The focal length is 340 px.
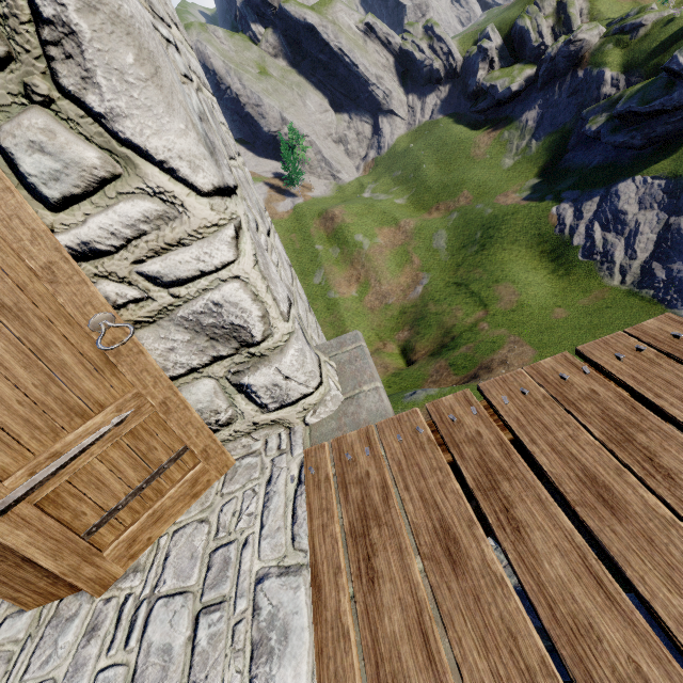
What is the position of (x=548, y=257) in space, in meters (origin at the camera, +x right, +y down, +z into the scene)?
(24.36, -9.88, 40.28)

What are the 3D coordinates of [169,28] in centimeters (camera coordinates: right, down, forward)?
(-140, -255, 278)

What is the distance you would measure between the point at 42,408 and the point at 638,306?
40.3 m

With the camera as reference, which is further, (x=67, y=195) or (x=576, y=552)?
(x=67, y=195)

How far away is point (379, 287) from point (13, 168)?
49.2m

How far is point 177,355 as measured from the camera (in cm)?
173

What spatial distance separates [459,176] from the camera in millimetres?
56281

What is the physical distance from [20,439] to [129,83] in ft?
4.61

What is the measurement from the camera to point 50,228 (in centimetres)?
138

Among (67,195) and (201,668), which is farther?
(67,195)

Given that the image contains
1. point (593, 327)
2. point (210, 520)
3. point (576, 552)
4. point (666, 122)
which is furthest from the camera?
point (666, 122)

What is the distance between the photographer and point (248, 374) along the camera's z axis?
6.04 ft

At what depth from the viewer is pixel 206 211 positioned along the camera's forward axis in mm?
1449

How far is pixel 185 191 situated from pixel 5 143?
60 cm

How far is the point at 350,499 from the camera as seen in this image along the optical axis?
1562mm

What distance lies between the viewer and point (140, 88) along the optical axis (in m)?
1.22

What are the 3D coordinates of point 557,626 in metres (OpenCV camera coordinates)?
(0.63, 0.83, 1.00)

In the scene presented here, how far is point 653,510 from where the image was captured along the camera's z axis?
1.14m

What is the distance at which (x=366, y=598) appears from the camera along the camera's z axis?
122 centimetres

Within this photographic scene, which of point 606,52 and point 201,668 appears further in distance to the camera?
point 606,52

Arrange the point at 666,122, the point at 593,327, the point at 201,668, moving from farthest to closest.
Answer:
the point at 666,122
the point at 593,327
the point at 201,668

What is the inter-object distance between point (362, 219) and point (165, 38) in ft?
188

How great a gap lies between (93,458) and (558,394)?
7.06 ft
